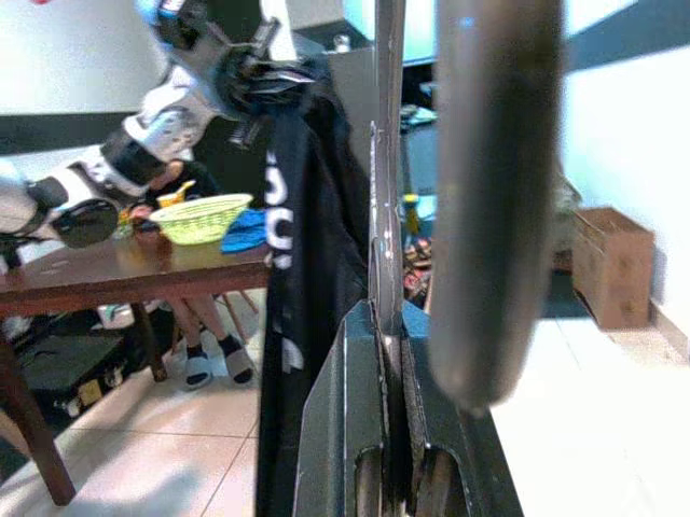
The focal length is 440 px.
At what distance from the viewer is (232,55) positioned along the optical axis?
0.35 m

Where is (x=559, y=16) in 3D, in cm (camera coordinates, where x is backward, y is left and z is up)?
(-6.1, -3.0, 3.2)

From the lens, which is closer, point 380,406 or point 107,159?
point 380,406

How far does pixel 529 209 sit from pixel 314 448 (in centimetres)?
4.8

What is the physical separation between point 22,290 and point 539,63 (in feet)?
3.74

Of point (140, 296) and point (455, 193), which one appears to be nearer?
point (455, 193)

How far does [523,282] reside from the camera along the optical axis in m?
0.07

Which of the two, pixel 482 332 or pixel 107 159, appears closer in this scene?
pixel 482 332

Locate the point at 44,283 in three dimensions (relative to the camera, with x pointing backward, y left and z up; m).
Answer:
(-0.949, 0.655, -0.079)

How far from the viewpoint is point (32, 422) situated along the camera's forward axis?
1.05m

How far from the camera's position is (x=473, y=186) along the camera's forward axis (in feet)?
0.22

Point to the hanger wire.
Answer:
(386,162)

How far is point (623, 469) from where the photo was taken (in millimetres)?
985

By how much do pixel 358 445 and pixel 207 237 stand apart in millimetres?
1031

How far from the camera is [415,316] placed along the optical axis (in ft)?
0.27

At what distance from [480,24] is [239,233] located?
3.228 ft

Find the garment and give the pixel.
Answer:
(307, 280)

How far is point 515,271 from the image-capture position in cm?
6.7

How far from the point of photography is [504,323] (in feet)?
0.23
